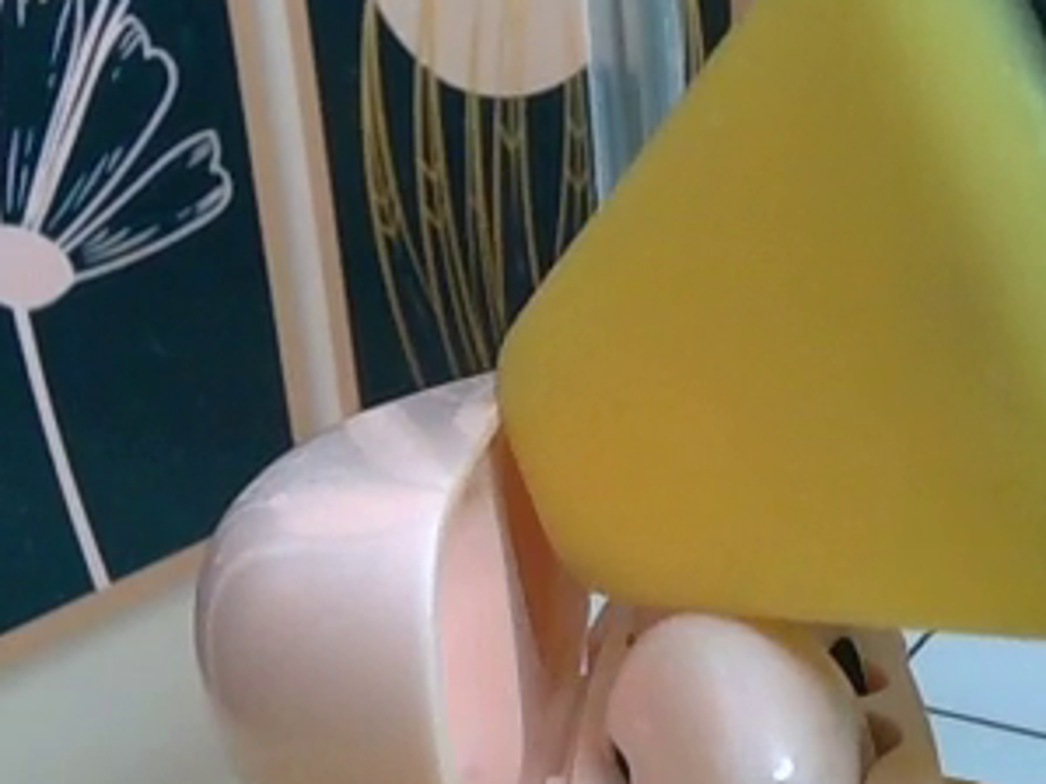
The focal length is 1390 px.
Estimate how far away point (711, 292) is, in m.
0.064
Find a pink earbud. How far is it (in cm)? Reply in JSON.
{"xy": [739, 736], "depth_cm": 6.2}
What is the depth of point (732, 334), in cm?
6.3
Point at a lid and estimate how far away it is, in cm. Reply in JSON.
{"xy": [390, 607], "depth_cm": 6.3}
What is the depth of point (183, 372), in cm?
58.2
